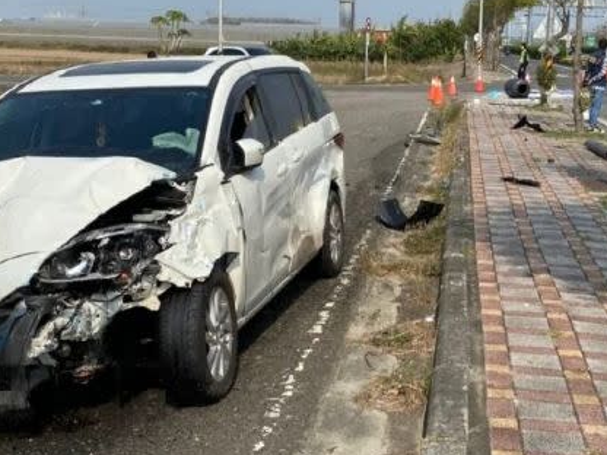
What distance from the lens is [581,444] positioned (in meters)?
4.56

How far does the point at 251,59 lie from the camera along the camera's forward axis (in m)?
7.12

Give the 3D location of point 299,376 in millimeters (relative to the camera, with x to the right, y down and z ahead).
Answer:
(-19, 815, 5885)

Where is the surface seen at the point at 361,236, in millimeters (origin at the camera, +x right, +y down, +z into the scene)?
(537, 88, 9992)

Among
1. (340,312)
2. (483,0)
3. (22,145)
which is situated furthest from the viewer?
(483,0)

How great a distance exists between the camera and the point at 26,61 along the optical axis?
56.3m

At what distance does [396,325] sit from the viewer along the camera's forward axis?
681 cm

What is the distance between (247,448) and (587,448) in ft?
4.87

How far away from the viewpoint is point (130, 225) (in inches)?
192

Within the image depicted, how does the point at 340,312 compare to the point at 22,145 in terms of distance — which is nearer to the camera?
the point at 22,145

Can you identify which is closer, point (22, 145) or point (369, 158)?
point (22, 145)

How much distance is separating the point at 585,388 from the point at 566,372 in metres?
0.25

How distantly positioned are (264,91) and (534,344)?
7.83 ft

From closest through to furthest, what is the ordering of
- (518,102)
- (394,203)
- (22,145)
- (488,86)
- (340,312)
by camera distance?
(22,145) < (340,312) < (394,203) < (518,102) < (488,86)

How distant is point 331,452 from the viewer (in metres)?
4.82

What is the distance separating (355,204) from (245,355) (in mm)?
5783

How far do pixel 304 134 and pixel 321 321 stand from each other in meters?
1.34

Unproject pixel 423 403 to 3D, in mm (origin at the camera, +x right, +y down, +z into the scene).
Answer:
(596, 869, 5329)

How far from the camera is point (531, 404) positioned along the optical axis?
5.04m

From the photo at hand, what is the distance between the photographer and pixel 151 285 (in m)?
4.82

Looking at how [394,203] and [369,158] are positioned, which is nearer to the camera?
[394,203]

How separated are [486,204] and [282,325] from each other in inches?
183

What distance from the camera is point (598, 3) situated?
211 feet
